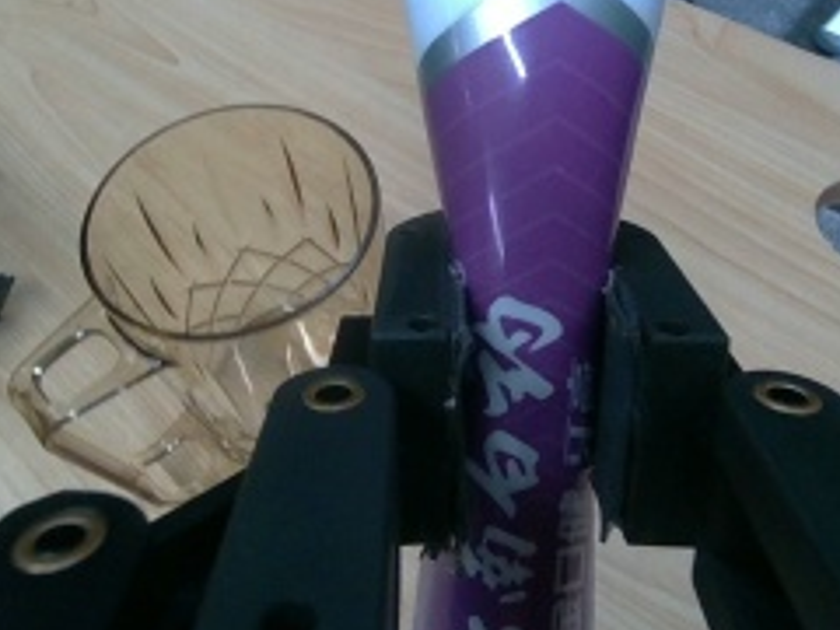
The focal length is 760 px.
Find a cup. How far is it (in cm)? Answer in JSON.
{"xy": [232, 236], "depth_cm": 25.7}
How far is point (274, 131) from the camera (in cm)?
22.4
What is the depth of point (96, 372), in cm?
18.9
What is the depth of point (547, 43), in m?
0.079
